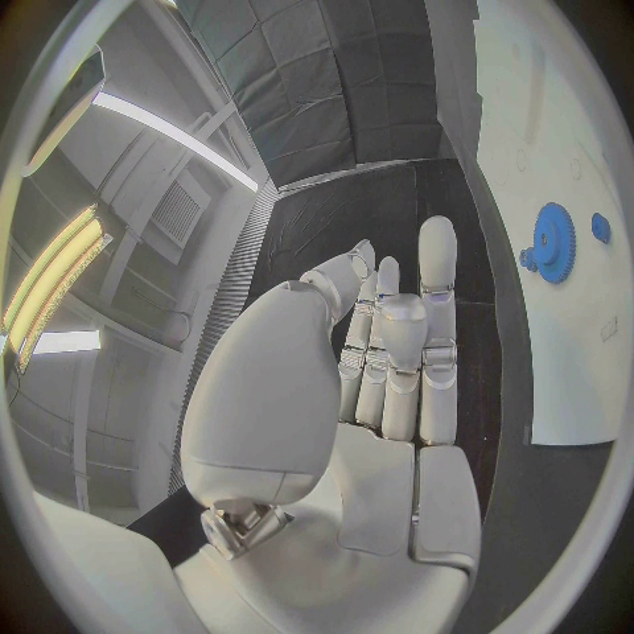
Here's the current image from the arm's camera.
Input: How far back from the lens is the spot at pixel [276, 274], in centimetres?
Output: That's 102.6 centimetres.
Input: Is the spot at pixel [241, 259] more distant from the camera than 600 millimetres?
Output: yes
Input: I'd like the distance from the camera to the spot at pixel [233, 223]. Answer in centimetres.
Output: Estimated at 155.2 centimetres.
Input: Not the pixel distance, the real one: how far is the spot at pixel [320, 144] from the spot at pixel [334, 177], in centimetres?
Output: Roughly 21.8 centimetres in a straight line.
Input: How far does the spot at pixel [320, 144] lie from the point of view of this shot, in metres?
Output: It's 0.957 metres away.
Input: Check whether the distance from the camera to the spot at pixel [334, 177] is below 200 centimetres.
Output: yes
